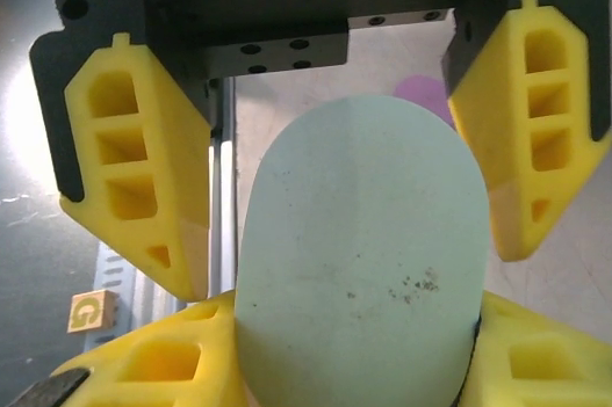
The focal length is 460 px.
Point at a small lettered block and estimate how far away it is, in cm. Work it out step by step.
Pixel: (87, 310)
Opposite edges: (89, 292), (94, 330)
Size in pixels = √((94 - 89)² + (330 - 292)²) = 38 px
Actual size ≈ 3.1 cm
Distance from the camera = focal length × actual size / size in pixels = 460 × 3.1 / 38 = 37.5 cm
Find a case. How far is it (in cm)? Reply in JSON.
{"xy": [361, 251], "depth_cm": 7.2}
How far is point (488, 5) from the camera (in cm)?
11.6
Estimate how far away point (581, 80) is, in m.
0.107
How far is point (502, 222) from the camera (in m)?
0.118
